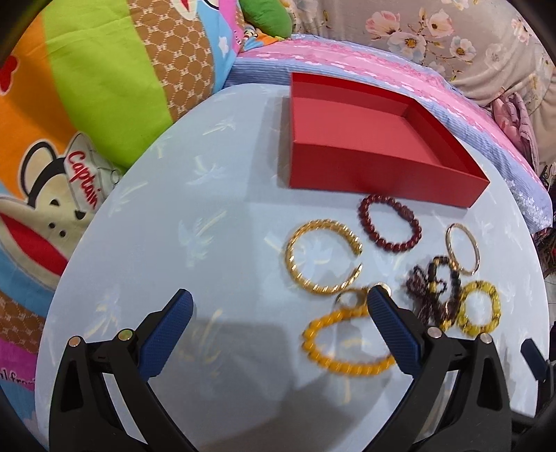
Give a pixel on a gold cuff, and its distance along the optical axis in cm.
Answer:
(295, 261), 15.2 centimetres
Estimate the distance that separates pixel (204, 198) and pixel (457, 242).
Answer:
The segment joining pixel (204, 198) and pixel (457, 242) has a length of 25.9 centimetres.
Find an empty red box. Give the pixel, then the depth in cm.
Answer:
(368, 139), 25.6 centimetres
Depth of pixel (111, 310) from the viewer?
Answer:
Judging by eye, pixel (111, 310) is 11.6 centimetres from the camera.
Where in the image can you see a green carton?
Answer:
The camera can't see the green carton from here.
